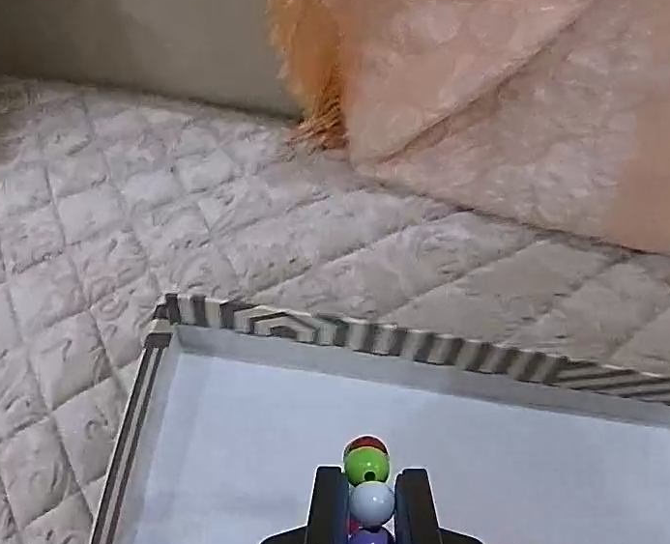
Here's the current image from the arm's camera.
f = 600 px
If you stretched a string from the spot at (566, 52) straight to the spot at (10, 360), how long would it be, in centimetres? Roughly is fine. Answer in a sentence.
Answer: The Euclidean distance from the spot at (566, 52) to the spot at (10, 360) measures 28 cm.
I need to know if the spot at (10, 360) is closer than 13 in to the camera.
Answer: yes
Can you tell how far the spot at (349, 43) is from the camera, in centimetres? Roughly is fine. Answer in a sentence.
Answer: The camera is separated from the spot at (349, 43) by 26 cm.
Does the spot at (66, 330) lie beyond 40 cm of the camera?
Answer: no
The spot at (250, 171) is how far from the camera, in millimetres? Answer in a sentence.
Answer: Seen from the camera, the spot at (250, 171) lies at a depth of 305 mm.
